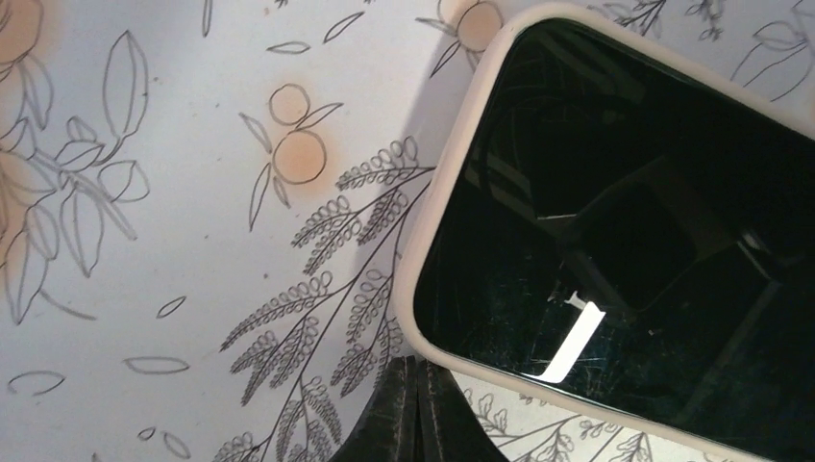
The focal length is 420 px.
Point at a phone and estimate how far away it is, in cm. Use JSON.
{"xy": [604, 288], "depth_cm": 9.4}
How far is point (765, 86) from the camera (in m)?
0.10
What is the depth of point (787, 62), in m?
0.10
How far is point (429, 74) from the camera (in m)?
0.09
